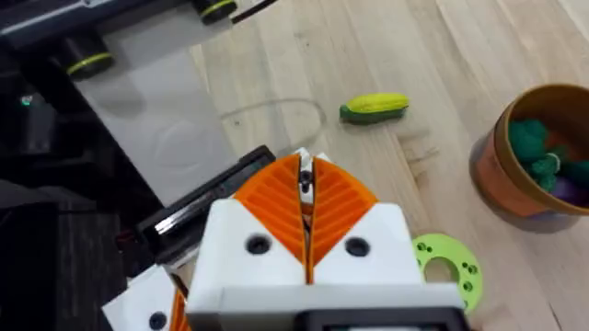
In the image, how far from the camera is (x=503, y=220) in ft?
1.196

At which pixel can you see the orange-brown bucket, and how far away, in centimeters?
(502, 175), 32.3 centimeters

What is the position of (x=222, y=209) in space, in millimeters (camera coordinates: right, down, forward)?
(-30, 19, 131)

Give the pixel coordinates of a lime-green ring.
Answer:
(446, 262)

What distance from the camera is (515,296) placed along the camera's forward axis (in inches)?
13.20

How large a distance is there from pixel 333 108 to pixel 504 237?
237 millimetres

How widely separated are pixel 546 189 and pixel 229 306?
0.349m

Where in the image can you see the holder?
[212, 198]

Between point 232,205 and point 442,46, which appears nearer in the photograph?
point 232,205

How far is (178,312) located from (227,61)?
34.4cm

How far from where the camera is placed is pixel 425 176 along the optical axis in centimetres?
38.4

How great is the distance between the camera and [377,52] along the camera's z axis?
451 millimetres

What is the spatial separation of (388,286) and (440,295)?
0.014 metres

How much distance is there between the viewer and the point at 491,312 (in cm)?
33.0

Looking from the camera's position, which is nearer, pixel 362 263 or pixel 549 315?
pixel 362 263

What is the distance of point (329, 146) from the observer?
1.313ft

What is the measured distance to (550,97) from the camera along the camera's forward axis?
1.104 ft

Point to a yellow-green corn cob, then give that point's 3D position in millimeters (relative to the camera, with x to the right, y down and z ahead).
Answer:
(373, 108), at (85, -60, 384)

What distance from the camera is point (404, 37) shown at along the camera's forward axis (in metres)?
0.460

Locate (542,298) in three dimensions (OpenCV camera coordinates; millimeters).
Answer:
(242, 137, 334)
